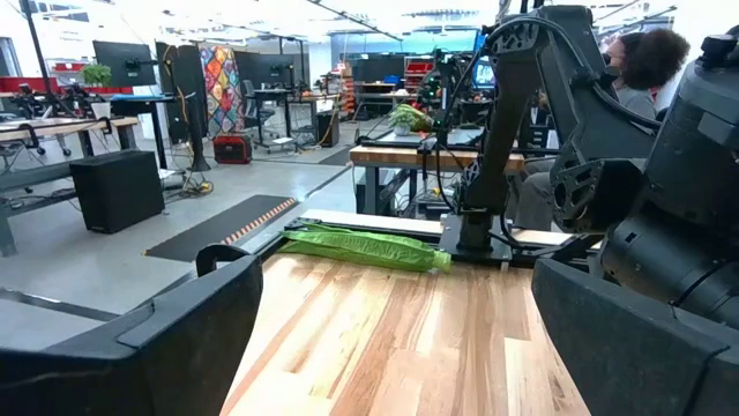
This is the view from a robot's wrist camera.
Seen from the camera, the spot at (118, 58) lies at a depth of 3.56 meters.
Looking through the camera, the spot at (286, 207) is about 3.49 meters away.
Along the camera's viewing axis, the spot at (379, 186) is 1.94 meters out.
